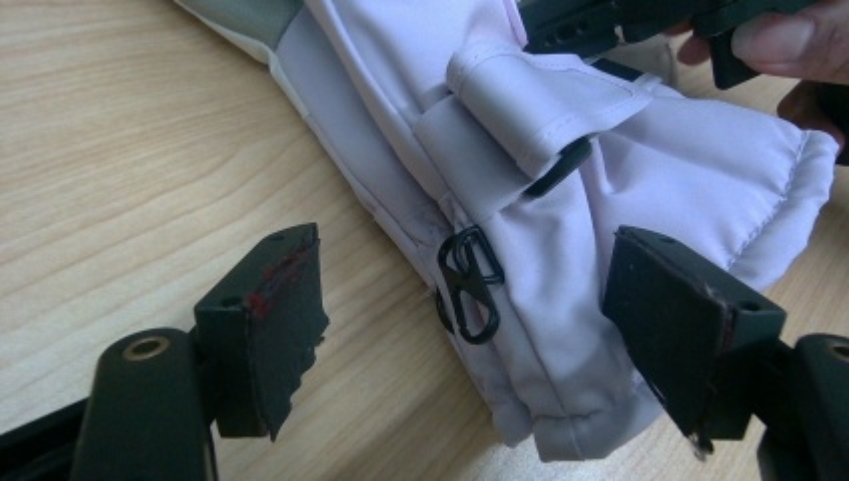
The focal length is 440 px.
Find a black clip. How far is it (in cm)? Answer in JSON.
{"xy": [467, 281], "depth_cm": 9.1}
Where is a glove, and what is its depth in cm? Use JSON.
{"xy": [505, 153], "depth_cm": 8.9}
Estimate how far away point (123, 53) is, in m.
0.15
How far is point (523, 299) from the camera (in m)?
0.09
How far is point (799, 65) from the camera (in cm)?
16.0
